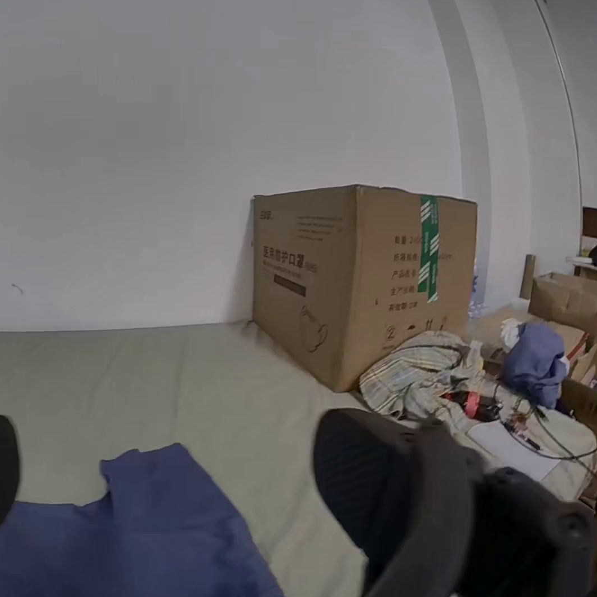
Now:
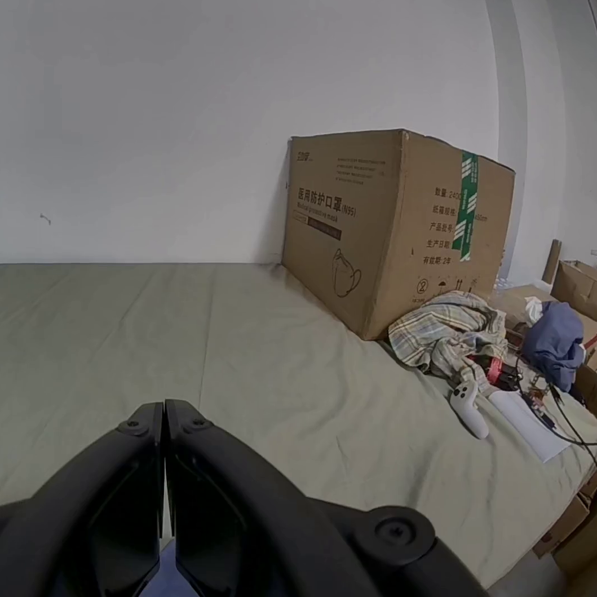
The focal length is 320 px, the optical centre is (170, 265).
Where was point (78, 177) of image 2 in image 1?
[48, 246]
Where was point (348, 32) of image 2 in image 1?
[305, 86]
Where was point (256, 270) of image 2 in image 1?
[227, 330]
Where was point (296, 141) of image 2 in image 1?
[258, 200]
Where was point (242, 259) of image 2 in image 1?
[213, 319]
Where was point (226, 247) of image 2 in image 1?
[196, 309]
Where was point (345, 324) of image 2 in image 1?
[316, 378]
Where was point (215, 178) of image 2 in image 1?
[181, 242]
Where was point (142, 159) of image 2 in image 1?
[109, 227]
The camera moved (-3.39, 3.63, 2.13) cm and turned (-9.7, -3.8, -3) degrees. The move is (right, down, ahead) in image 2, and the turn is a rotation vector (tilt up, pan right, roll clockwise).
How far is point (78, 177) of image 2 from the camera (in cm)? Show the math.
Same point in image 1: (48, 246)
Lens distortion: small
With the camera's turn undone = (48, 246) rotated by (9.7, 3.8, 3) degrees = (72, 186)
Shift in y = 186 − 177 = 9 px, too small to triangulate
Estimated depth ≈ 109.0 cm
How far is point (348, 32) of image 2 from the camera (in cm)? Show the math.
Same point in image 1: (305, 86)
Lens distortion: too large to triangulate
Estimated depth ≈ 92.5 cm
